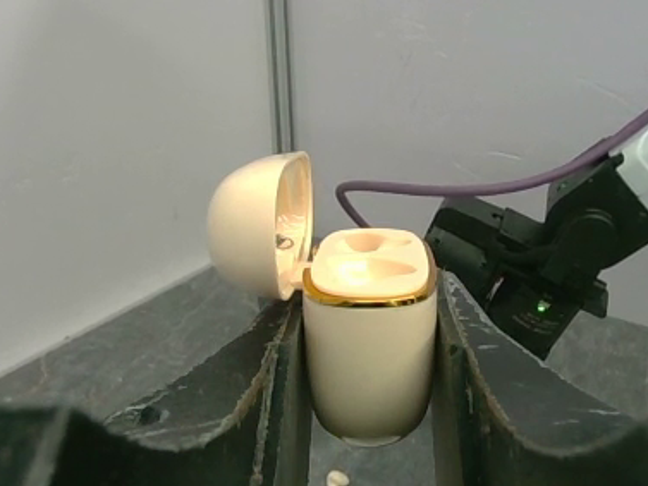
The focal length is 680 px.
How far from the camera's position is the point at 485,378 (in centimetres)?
8.9

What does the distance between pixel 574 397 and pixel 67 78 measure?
0.772 metres

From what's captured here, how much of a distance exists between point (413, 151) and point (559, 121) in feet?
0.706

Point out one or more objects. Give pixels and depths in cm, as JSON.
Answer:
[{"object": "cream charging case", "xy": [370, 340], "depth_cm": 10.5}]

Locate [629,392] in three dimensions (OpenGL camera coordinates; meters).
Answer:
(0.309, -0.151, -0.662)

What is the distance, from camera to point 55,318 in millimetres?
823

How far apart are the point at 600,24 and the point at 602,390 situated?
403 millimetres

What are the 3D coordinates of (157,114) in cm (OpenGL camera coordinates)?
(-21.0, 16.4, -86.8)

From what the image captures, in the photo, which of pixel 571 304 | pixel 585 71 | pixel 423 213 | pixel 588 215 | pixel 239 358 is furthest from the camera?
pixel 423 213

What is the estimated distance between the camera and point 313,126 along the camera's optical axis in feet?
3.367

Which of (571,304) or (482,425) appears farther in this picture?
(571,304)

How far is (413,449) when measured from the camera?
1.998 ft

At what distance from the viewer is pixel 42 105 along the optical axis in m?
0.744

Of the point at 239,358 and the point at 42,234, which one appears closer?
the point at 239,358

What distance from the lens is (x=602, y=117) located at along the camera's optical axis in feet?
2.502

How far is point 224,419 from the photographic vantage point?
0.075 metres

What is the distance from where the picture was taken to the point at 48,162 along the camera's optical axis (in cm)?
76.8

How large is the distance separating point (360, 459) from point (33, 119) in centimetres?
49.1
